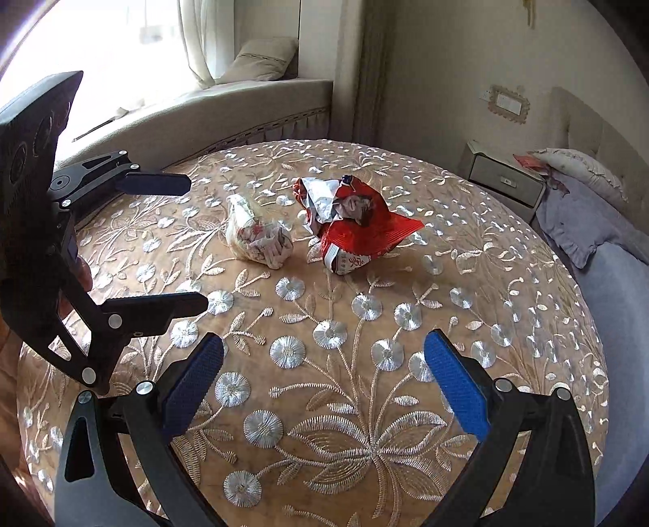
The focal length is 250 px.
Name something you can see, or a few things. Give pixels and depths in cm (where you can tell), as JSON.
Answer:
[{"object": "whitish ball", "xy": [256, 235], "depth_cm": 19.4}, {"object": "red wrapper", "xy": [353, 223], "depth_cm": 18.1}, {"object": "window seat", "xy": [203, 110]}]

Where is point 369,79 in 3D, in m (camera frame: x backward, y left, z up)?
(-0.899, -0.212, 0.866)

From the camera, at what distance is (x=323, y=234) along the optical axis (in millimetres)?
222

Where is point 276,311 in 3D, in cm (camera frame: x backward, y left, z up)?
(-18.8, 3.6, -3.4)

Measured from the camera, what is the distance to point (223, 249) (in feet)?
0.77

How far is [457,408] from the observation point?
73 mm

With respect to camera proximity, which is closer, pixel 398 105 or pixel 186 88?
pixel 186 88

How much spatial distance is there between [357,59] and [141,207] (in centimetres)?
99.1

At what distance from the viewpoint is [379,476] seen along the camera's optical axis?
0.10m

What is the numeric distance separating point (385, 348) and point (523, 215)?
1.45 m

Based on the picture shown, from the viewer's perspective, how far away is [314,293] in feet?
0.67

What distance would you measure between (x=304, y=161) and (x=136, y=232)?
28.7 centimetres

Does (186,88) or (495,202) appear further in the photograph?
(186,88)

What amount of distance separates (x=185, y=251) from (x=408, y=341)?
0.739 feet

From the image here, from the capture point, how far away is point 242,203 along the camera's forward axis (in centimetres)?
20.3

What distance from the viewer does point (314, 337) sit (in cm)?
17.2

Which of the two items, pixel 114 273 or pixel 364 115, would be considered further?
pixel 364 115

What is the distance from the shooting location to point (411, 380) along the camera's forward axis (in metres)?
0.15
